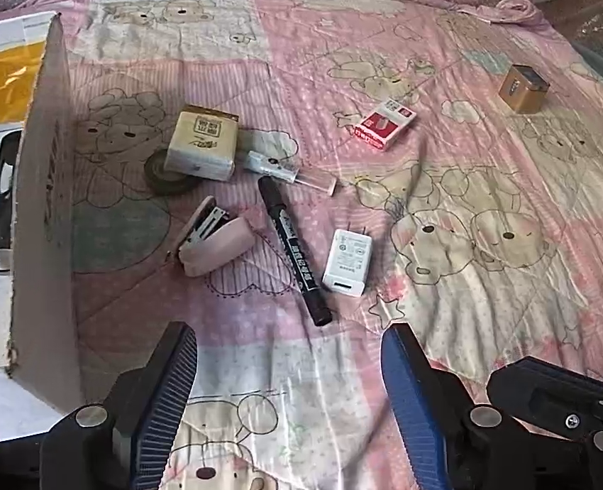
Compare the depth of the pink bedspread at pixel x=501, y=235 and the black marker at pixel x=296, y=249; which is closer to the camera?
black marker
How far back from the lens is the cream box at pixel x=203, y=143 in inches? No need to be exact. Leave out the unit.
13
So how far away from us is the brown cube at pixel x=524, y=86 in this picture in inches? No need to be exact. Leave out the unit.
20
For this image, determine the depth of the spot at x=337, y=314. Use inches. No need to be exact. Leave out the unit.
12
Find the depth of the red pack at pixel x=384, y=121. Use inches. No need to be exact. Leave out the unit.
17
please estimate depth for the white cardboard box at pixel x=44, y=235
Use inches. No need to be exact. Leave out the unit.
8
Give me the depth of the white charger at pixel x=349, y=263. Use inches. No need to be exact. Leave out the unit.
12
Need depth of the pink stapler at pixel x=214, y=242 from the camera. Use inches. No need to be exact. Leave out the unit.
12
